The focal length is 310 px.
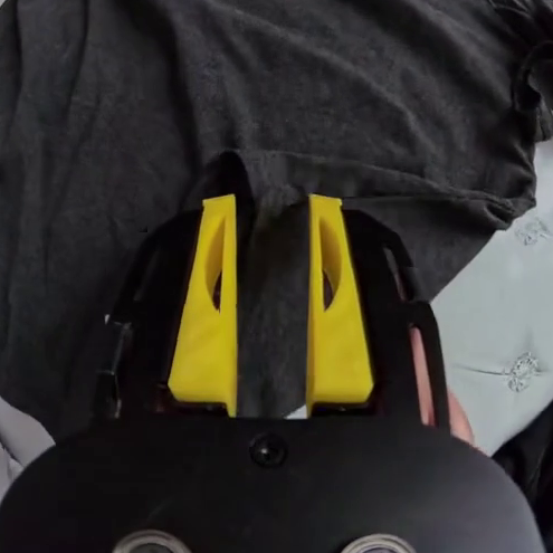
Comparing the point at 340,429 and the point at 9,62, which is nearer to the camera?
the point at 340,429

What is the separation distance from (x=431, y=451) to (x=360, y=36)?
11.23 inches

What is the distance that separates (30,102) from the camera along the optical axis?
20.3cm

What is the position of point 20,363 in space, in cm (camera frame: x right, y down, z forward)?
(-21.9, 8.9, 21.8)

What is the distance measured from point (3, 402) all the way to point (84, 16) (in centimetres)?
39.6

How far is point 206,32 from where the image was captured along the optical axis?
204mm

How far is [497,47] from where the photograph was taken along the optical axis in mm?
217

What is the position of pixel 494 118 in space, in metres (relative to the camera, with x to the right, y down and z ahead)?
(0.201, -0.129, 0.220)

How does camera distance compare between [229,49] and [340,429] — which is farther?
[229,49]

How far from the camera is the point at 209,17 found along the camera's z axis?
20.2cm

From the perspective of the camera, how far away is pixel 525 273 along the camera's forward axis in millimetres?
242

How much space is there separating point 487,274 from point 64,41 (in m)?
0.445

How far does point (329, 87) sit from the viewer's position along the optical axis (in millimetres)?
211

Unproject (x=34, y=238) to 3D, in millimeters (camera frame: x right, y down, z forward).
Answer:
(-206, -23, 217)

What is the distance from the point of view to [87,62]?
202mm

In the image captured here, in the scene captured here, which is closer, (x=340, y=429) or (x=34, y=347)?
(x=340, y=429)

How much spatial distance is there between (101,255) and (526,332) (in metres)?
0.381

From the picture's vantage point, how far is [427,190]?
0.697 ft

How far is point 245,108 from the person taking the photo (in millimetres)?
212

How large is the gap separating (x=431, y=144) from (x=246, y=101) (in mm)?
152

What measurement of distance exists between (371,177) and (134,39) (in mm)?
235
